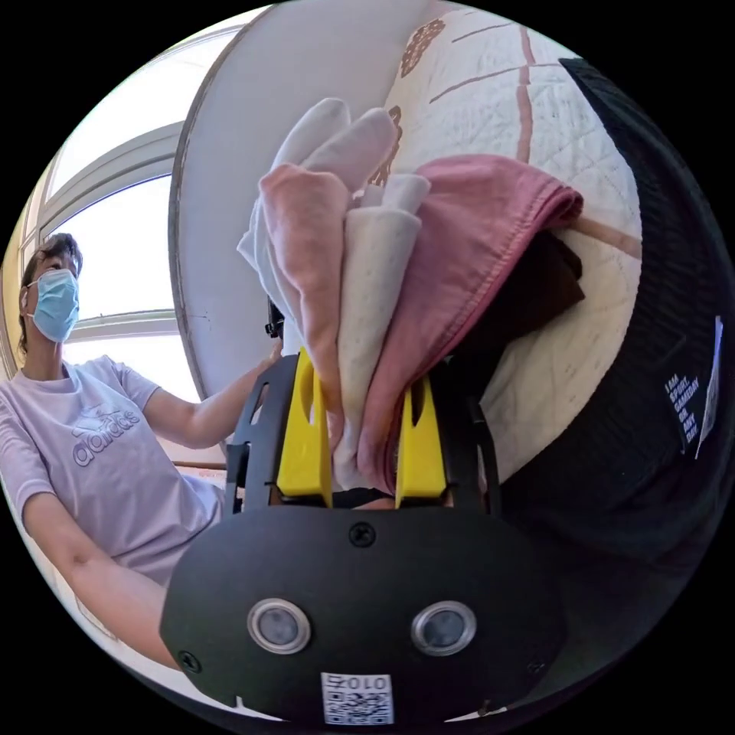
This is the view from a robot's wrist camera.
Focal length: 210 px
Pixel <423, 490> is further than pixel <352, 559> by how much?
2.1 centimeters
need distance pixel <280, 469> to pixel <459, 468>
6.0 centimeters
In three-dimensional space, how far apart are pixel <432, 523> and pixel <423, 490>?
1.5 centimeters
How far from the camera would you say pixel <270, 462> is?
6.6 centimeters
